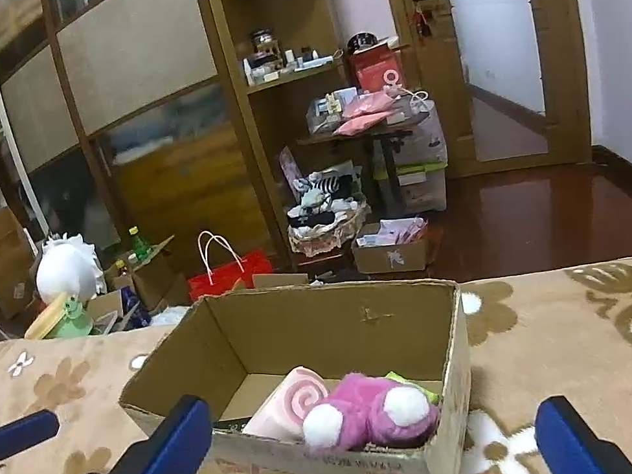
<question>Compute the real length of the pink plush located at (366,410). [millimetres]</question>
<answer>It's 62 mm long.</answer>
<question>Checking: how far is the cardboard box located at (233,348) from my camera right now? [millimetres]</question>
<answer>The cardboard box located at (233,348) sits about 398 mm away.</answer>
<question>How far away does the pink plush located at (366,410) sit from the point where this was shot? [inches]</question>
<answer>Approximately 7.5 in.</answer>
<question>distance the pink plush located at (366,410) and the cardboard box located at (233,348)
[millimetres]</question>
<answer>About 253 mm, straight-line.</answer>
